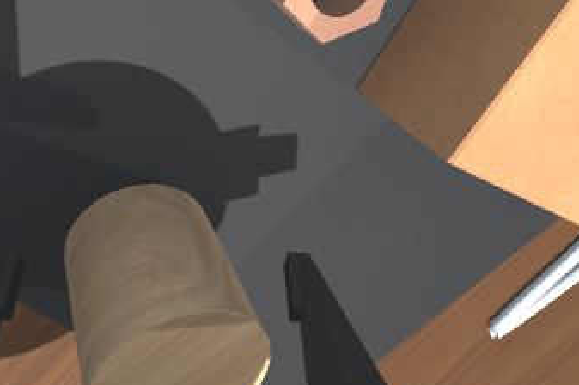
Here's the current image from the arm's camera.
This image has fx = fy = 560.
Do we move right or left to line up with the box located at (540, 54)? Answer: right
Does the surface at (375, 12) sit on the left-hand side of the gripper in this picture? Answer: no
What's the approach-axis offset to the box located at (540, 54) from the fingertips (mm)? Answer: 24
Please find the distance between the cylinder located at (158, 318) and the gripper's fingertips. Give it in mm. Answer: 20
